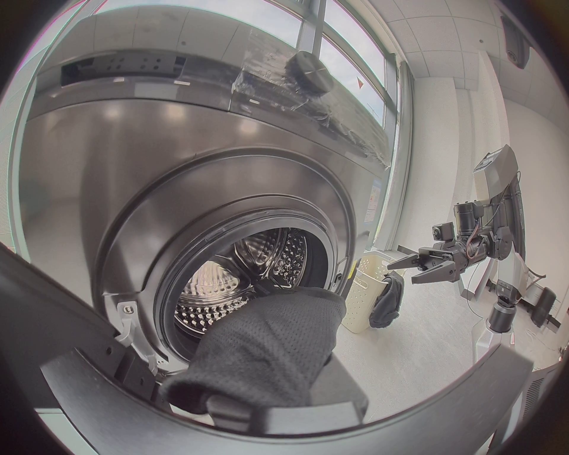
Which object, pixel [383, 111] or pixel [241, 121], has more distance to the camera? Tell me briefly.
Pixel [383, 111], by depth.
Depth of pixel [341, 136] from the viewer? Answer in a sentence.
It's roughly 0.192 m from the lens.
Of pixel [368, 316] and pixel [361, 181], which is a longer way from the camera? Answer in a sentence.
My answer is pixel [368, 316].
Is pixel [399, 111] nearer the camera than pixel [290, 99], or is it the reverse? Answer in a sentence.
Pixel [290, 99] is nearer.
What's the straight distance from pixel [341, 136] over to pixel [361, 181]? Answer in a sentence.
It's about 0.109 m.
